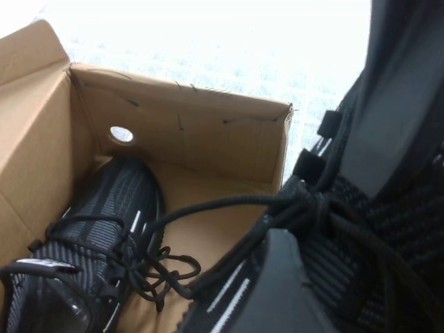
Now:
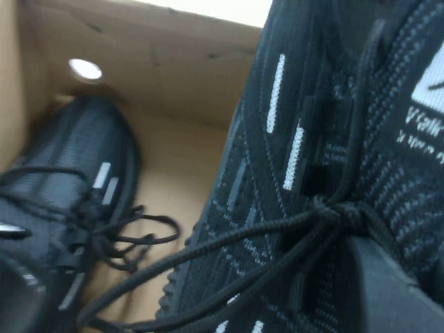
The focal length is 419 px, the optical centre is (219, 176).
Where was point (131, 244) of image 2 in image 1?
[158, 280]
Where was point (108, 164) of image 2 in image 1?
[141, 212]
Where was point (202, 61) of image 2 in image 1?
[218, 126]
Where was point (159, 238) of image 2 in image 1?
[181, 274]
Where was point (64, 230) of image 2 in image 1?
[106, 267]
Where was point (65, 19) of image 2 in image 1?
[108, 97]
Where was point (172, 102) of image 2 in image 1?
[193, 159]
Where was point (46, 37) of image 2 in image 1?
[91, 110]
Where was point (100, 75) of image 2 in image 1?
[133, 138]
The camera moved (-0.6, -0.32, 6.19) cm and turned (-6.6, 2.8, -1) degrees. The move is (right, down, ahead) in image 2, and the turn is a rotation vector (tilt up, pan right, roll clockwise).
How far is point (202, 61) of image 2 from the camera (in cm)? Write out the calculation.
In image 1: (218, 126)
Lens distortion: small
With the camera's turn undone = (218, 126) rotated by (6.6, -2.8, 1) degrees = (199, 76)
Shift in y = 76 - 61 = 15 px
Pixels from centre = 76 - 176 = -100 px
Depth = (focal length * move down - pixels from centre * move ahead) / shift = (419 * (-0.32) - (-100) * 6.19) / 15 = (-134.08 - (-619)) / 15 = 484.92 / 15 = 32.3 cm
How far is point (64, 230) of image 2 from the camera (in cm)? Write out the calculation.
In image 1: (106, 267)
Lens distortion: small
With the camera's turn undone = (106, 267) rotated by (6.6, -2.8, 1) degrees = (85, 216)
Shift in x = 85 - 64 = 21 px
Pixels from centre = 85 - 219 = -134 px
Depth = (focal length * move right - pixels from centre * move ahead) / shift = (419 * (-0.6) - (-134) * 6.19) / 21 = (-251.4 - (-829.46)) / 21 = 578.06 / 21 = 27.5 cm
